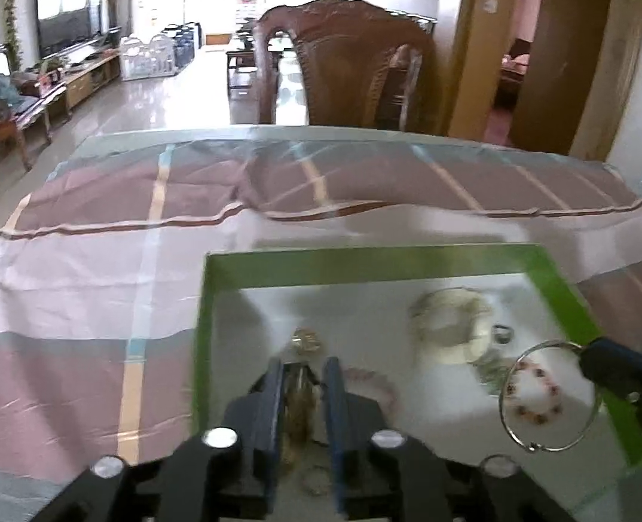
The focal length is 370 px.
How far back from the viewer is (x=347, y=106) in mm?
861

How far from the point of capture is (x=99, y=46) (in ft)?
11.703

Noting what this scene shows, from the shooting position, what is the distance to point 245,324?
0.876 feet

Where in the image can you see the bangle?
(552,393)

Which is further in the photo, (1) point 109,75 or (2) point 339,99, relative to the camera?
(1) point 109,75

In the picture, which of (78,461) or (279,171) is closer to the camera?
(78,461)

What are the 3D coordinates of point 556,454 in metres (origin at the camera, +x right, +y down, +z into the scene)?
(0.179, 0.141, 0.206)

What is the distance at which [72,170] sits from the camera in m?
0.439

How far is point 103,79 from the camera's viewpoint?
3.359 m

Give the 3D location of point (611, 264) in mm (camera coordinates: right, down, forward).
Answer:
(412, 0, 399)

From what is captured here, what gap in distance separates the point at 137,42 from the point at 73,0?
1.094 m

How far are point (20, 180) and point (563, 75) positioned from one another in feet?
13.877

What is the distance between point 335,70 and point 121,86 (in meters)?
3.935

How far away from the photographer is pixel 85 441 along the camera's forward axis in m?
0.185

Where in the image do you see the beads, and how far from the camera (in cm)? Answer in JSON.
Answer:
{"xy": [299, 409], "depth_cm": 21.5}

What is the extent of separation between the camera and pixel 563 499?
6.97 inches

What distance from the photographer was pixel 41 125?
237.5 centimetres

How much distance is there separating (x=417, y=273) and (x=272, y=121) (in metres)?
0.711

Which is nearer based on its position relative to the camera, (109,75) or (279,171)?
(279,171)

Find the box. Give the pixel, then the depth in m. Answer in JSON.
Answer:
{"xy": [361, 258], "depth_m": 0.257}
